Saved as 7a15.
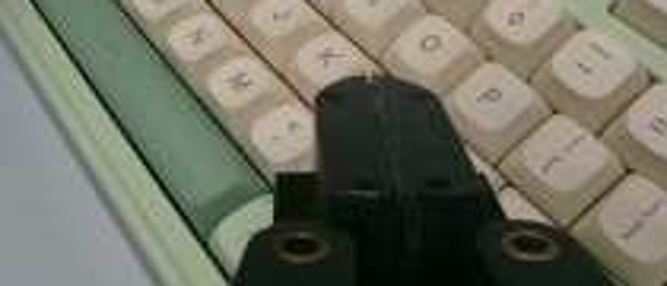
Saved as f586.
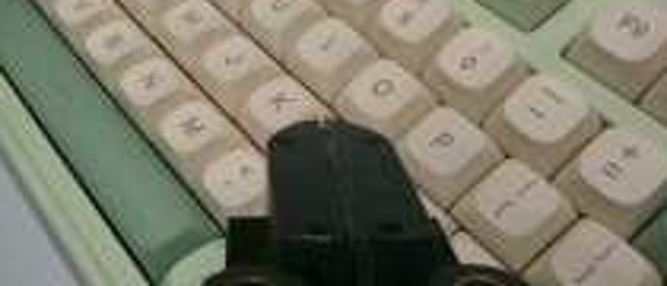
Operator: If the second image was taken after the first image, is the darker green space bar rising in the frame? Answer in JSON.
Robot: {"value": "no"}
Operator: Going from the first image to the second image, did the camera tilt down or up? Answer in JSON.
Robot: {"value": "up"}
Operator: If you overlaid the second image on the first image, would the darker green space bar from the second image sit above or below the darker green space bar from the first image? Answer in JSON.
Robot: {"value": "below"}
